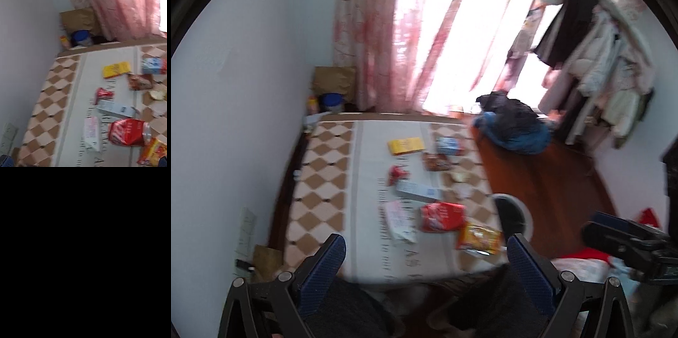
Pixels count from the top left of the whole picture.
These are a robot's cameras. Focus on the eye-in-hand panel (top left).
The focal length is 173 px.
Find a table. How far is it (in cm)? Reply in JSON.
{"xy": [43, 119], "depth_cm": 65.5}
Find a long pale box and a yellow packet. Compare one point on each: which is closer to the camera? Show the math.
Long pale box: at (115, 109), depth ~ 51.5 cm
Yellow packet: at (116, 70), depth ~ 62.3 cm
Depths: 51.5 < 62.3
Closer: long pale box
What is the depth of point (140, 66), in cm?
60.5
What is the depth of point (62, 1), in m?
1.251
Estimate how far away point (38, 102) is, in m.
0.713
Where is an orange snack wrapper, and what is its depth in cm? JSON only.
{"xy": [161, 152], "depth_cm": 41.7}
